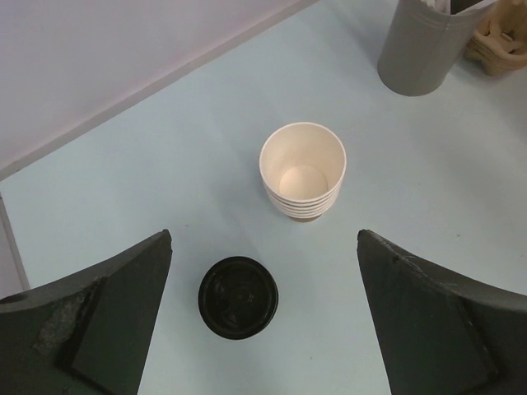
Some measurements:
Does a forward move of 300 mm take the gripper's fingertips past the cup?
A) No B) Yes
B
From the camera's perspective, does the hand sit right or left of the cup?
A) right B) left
B
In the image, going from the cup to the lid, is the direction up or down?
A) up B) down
B
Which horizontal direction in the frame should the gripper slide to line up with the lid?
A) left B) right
A
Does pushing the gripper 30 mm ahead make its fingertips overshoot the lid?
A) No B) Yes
A
